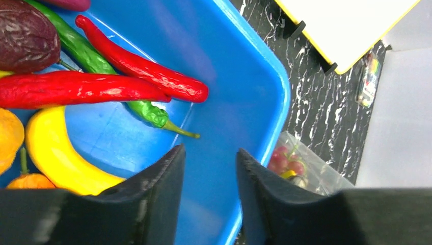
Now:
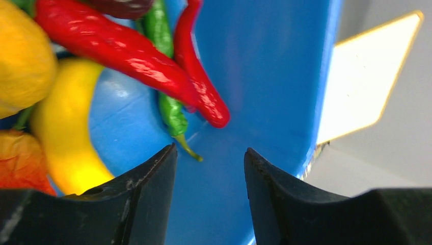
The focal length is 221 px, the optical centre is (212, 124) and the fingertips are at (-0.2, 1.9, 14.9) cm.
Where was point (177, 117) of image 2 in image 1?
[150, 112]
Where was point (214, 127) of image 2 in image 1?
[198, 103]
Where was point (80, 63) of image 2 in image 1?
[42, 113]
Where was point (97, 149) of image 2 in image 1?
[104, 163]
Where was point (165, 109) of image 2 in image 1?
[137, 110]
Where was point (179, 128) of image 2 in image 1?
[158, 120]
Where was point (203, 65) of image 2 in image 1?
[151, 57]
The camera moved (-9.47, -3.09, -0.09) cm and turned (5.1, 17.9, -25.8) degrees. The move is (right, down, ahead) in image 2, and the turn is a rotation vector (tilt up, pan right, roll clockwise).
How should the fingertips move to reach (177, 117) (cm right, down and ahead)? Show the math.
In image 1: (150, 112)
Lens distortion: small
With the camera's turn undone = (150, 112) rotated by (-5.1, -17.9, 25.8) degrees = (78, 85)
Disparity in x = 78 − 177 = -99 px
Pixels from centre = 78 − 212 = -134 px
Depth = (focal length × move right − pixels from centre × move ahead) ÷ disparity = (221 × (-9.47) − (-134) × (-0.09)) ÷ (-99) = (-2092.87 − 12.06) ÷ (-99) = -2104.93 ÷ (-99) = 21.3 cm
Right of the camera = (x − centre x) × depth ÷ focal length = (177 − 212) × 21.3 ÷ 221 = -3.4 cm
Down from the camera = (y − centre y) × depth ÷ focal length = (117 − 124) × 21.3 ÷ 221 = -0.7 cm
From the fingertips = (right, down, depth) − fingertips = (-3.4, -0.7, 21.3) − (-0.2, 1.9, 14.9) = (-3.2, -2.6, 6.4) cm
Between the fingers? no
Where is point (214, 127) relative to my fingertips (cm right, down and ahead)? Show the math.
In image 1: (198, 103)
Lens distortion: small
With the camera's turn undone = (198, 103) rotated by (-5.1, -17.9, 25.8) degrees = (135, 101)
Disparity in x = 135 − 214 = -79 px
Pixels from centre = 135 − 212 = -77 px
Depth = (focal length × move right − pixels from centre × move ahead) ÷ disparity = (221 × (-9.47) − (-77) × (-0.09)) ÷ (-79) = (-2092.87 − 6.93) ÷ (-79) = -2099.8 ÷ (-79) = 26.6 cm
Right of the camera = (x − centre x) × depth ÷ focal length = (214 − 212) × 26.6 ÷ 221 = 0.2 cm
Down from the camera = (y − centre y) × depth ÷ focal length = (127 − 124) × 26.6 ÷ 221 = 0.4 cm
From the fingertips = (right, down, depth) − fingertips = (0.2, 0.4, 26.6) − (-0.2, 1.9, 14.9) = (0.4, -1.5, 11.7) cm
Between the fingers? no
